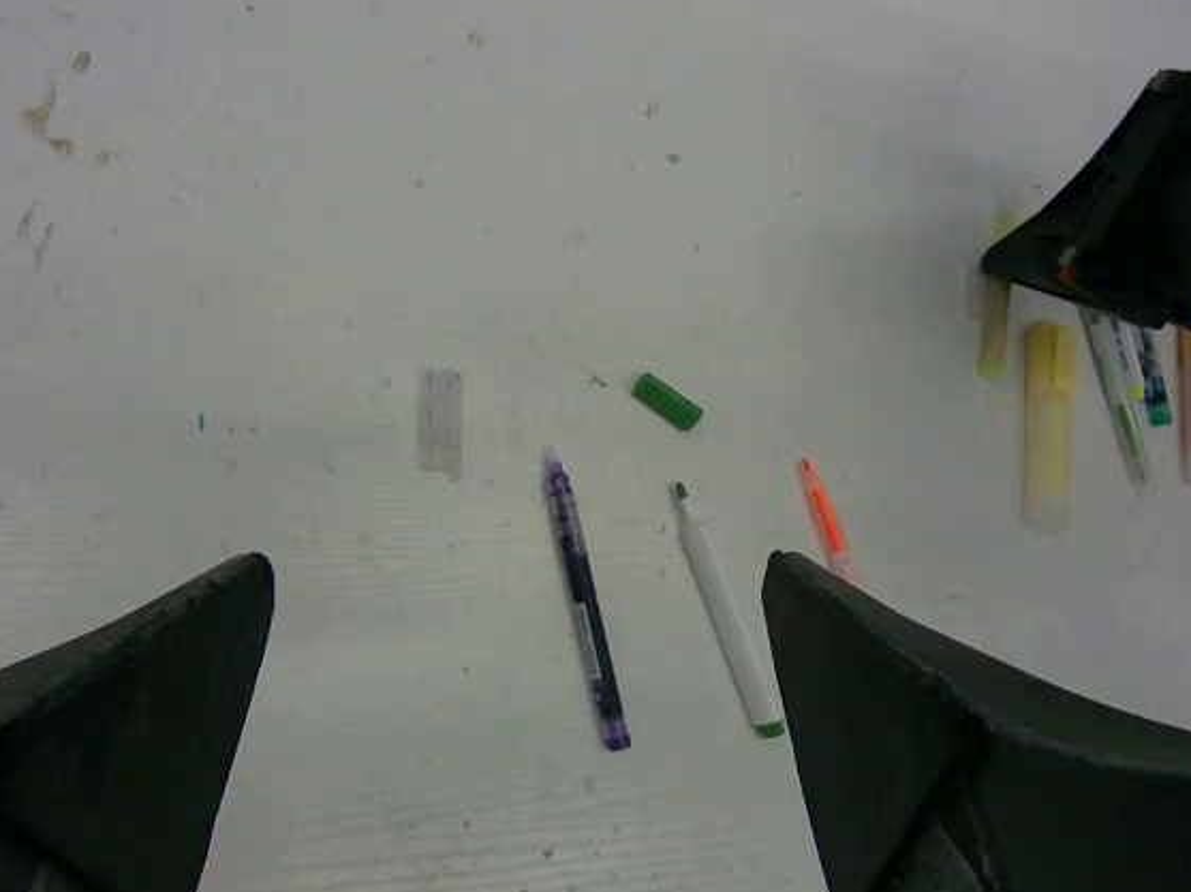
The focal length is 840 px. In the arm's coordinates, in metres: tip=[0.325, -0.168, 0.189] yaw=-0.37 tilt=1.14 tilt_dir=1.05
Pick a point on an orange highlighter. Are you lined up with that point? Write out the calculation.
Orange highlighter: pixel (822, 508)
Where the gripper would land if it went straight down: (397, 623)
Error right in the picture ≈ 0.189 m
Error up in the picture ≈ 0.055 m
Picture right, in the arm's axes = (cos(yaw), sin(yaw)) = (cos(-0.37), sin(-0.37)) = (0.932, -0.362)
Picture up, in the arm's axes = (-sin(yaw), cos(yaw)) = (0.362, 0.932)
Move = error right × picture right + error up × picture up = 0.189 × (0.932, -0.362) + 0.055 × (0.362, 0.932) = (0.196, -0.017) m
Target = tip + move = (0.325, -0.168) + (0.196, -0.017) = (0.521, -0.185) m
Distance to move = √(0.196² + (-0.017)²) = 0.197 m
Lined up (within 0.02 m)? 0.197 ≥ 0.02, so no
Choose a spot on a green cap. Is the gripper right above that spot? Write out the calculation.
Green cap: pixel (655, 394)
Where the gripper would land if it went straight down: (397, 623)
Error right in the picture ≈ 0.105 m
Error up in the picture ≈ 0.099 m
Picture right, in the arm's axes = (cos(yaw), sin(yaw)) = (cos(-0.37), sin(-0.37)) = (0.932, -0.362)
Picture up, in the arm's axes = (-sin(yaw), cos(yaw)) = (0.362, 0.932)
Move = error right × picture right + error up × picture up = 0.105 × (0.932, -0.362) + 0.099 × (0.362, 0.932) = (0.134, 0.054) m
Target = tip + move = (0.325, -0.168) + (0.134, 0.054) = (0.459, -0.114) m
Distance to move = √(0.134² + 0.054²) = 0.144 m
Lined up (within 0.02 m)? 0.144 ≥ 0.02, so no
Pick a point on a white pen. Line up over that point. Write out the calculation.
White pen: pixel (760, 700)
Where the gripper would land if it went straight down: (397, 623)
Error right in the picture ≈ 0.150 m
Error up in the picture ≈ -0.029 m
Picture right, in the arm's axes = (cos(yaw), sin(yaw)) = (cos(-0.37), sin(-0.37)) = (0.932, -0.362)
Picture up, in the arm's axes = (-sin(yaw), cos(yaw)) = (0.362, 0.932)
Move = error right × picture right + error up × picture up = 0.150 × (0.932, -0.362) + (-0.029) × (0.362, 0.932) = (0.129, -0.081) m
Target = tip + move = (0.325, -0.168) + (0.129, -0.081) = (0.454, -0.249) m
Distance to move = √(0.129² + (-0.081)²) = 0.152 m
Lined up before the move (within 0.02 m)? 0.152 ≥ 0.02, so no
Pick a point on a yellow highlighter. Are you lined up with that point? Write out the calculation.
Yellow highlighter: pixel (1048, 390)
Where the gripper would land if it went straight down: (397, 623)
Error right in the picture ≈ 0.334 m
Error up in the picture ≈ 0.126 m
Picture right, in the arm's axes = (cos(yaw), sin(yaw)) = (cos(-0.37), sin(-0.37)) = (0.932, -0.362)
Picture up, in the arm's axes = (-sin(yaw), cos(yaw)) = (0.362, 0.932)
Move = error right × picture right + error up × picture up = 0.334 × (0.932, -0.362) + 0.126 × (0.362, 0.932) = (0.357, -0.003) m
Target = tip + move = (0.325, -0.168) + (0.357, -0.003) = (0.682, -0.171) m
Distance to move = √(0.357² + (-0.003)²) = 0.357 m
Lined up (within 0.02 m)? 0.357 ≥ 0.02, so no
